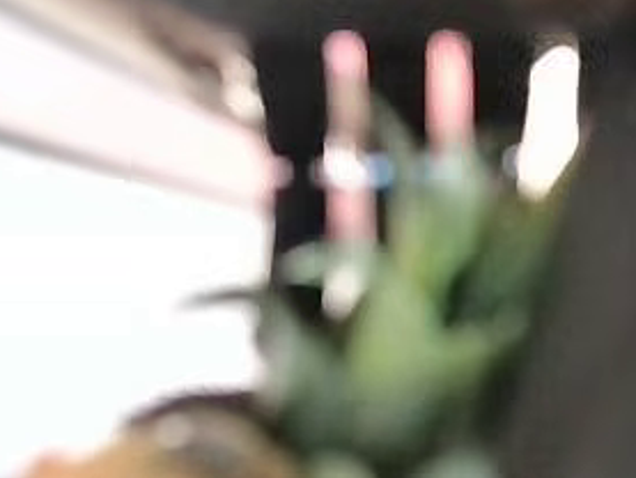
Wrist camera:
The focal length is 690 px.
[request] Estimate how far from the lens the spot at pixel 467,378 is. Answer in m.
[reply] 0.096 meters.
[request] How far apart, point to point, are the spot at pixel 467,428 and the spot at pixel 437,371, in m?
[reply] 0.010 meters.
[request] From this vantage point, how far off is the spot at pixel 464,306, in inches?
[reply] 3.9 inches.
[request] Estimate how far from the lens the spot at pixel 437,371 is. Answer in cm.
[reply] 9.9 centimeters.
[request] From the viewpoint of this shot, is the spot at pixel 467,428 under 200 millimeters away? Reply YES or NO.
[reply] YES.
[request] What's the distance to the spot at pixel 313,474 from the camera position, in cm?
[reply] 11.5 centimeters.
